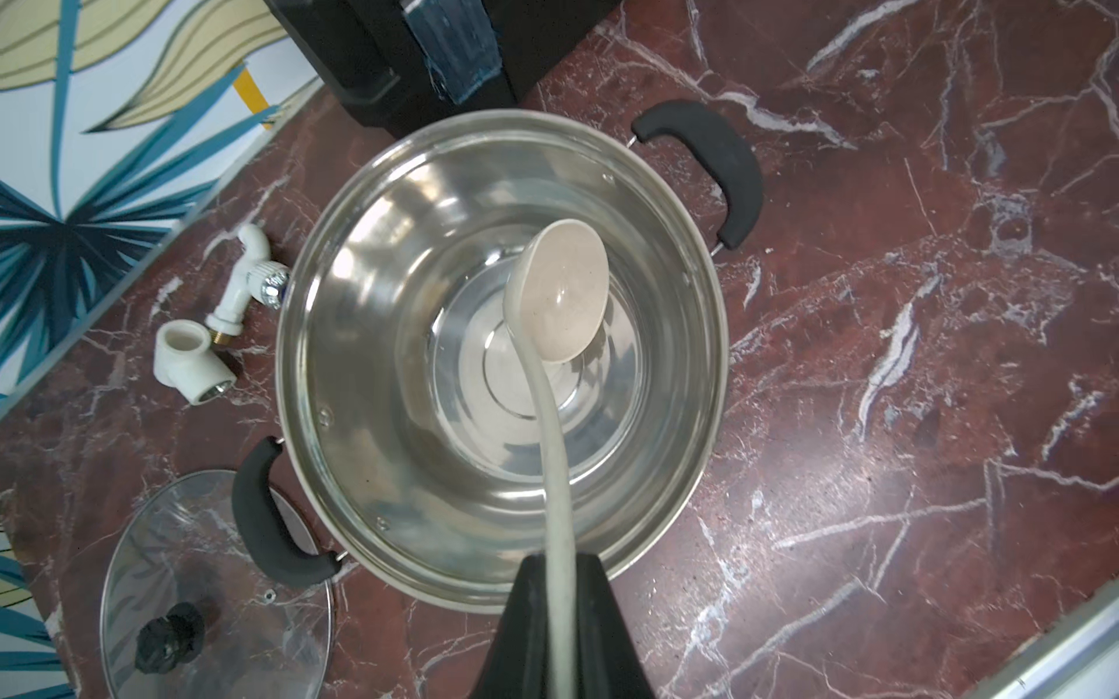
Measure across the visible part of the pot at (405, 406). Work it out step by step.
Physical size ≈ 25.7 cm
Opposite edges: (281, 314), (717, 427)
Size in pixels = √((717 − 281)² + (427 − 314)²) = 450 px
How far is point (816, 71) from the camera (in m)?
0.318
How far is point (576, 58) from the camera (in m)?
0.352
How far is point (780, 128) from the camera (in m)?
0.319
